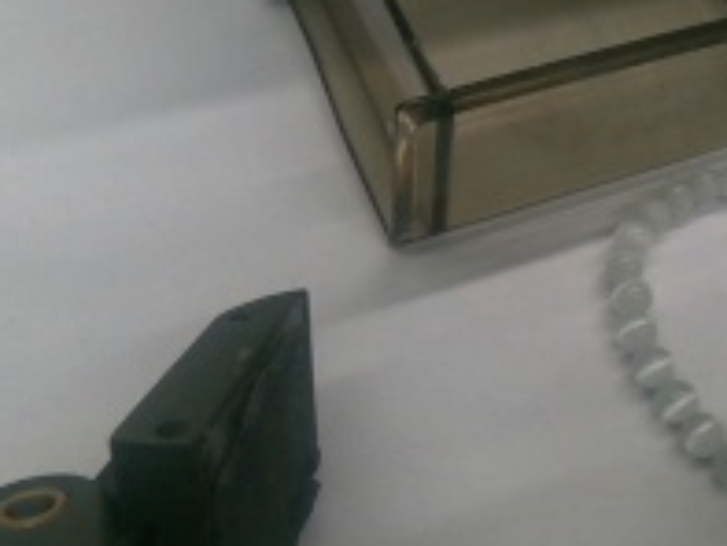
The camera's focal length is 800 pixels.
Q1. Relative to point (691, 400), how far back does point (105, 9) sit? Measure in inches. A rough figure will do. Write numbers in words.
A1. Two inches

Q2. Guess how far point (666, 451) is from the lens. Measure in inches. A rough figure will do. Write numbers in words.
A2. Four inches

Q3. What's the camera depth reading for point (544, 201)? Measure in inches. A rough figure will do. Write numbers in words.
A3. Five inches

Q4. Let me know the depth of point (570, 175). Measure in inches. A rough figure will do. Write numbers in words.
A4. Five inches

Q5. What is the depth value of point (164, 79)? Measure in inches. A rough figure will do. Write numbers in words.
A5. Six inches

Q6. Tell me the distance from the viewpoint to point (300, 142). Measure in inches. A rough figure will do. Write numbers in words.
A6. Five inches

